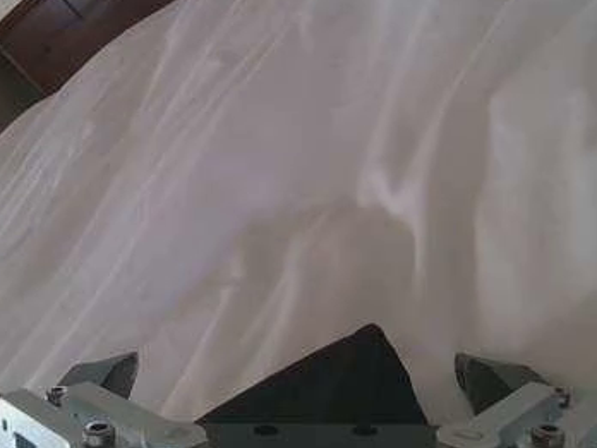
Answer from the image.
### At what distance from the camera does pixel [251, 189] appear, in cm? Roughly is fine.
Approximately 38cm.

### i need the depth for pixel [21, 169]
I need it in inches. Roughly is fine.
About 38in.

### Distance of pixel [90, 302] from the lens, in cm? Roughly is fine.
Approximately 40cm.

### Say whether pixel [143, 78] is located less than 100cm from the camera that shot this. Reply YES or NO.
YES

